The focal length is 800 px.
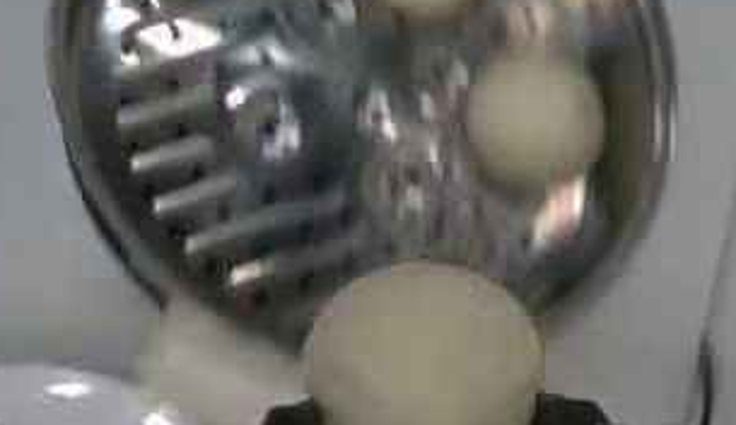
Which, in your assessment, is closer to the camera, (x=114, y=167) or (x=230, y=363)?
(x=230, y=363)

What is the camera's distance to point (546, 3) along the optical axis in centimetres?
45.7

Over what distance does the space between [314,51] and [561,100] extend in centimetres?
13.2

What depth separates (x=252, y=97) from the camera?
0.41m

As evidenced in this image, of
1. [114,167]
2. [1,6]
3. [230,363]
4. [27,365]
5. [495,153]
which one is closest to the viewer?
[230,363]

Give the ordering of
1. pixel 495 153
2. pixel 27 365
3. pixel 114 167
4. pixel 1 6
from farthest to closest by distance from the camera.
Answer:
pixel 1 6 → pixel 27 365 → pixel 495 153 → pixel 114 167

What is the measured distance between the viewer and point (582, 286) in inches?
14.37

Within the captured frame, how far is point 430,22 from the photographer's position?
1.454 ft

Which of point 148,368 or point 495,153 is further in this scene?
point 495,153

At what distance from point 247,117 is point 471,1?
145 mm

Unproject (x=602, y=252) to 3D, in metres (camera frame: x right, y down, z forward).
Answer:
(0.111, 0.019, 0.373)

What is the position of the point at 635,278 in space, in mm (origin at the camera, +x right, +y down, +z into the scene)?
(209, 52, 612)

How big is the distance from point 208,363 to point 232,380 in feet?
0.04

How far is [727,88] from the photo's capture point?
0.67 meters

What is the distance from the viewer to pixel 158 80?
40.4 centimetres

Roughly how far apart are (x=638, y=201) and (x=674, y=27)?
0.35 metres

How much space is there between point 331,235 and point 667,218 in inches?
13.28

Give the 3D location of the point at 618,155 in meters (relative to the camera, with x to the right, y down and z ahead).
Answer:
(0.129, -0.029, 0.403)

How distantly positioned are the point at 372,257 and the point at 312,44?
118 mm

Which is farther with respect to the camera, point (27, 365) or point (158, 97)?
point (27, 365)

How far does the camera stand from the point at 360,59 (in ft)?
1.42

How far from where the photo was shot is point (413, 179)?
42.9 cm

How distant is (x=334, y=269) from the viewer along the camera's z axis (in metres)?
0.41
